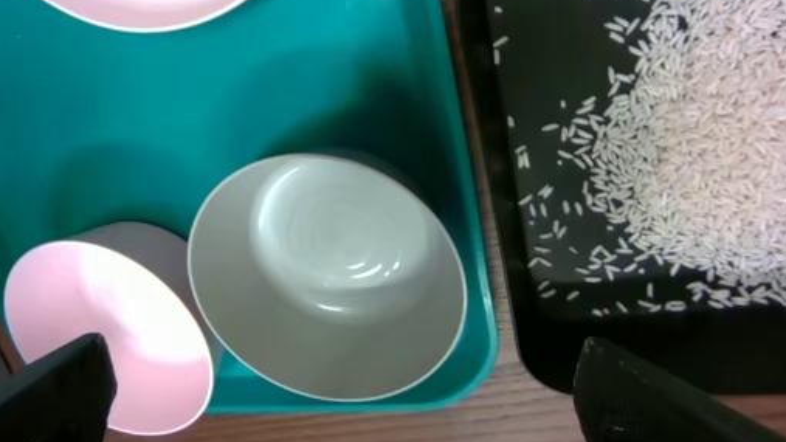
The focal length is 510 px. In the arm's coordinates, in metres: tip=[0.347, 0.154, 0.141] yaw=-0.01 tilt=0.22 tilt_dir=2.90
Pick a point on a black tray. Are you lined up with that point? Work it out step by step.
Black tray: at (754, 349)
Going straight down, the gripper lands at: (412, 141)
Offset right in the image ~ 0.157 m
Offset up in the image ~ -0.084 m
Image right, in the arm's axes = (cos(yaw), sin(yaw)) = (cos(-0.01), sin(-0.01)) = (1.000, -0.010)
Image up, in the arm's axes = (-sin(yaw), cos(yaw)) = (0.010, 1.000)
Move = offset right * image right + offset up * image up = 0.157 * (1.000, -0.010) + (-0.084) * (0.010, 1.000) = (0.156, -0.086) m
New position = tip + move = (0.347, 0.154) + (0.156, -0.086) = (0.503, 0.068) m
Distance to move = sqrt(0.156**2 + (-0.086)**2) = 0.178 m
Lined up (within 0.02 m)? 0.178 >= 0.02, so no
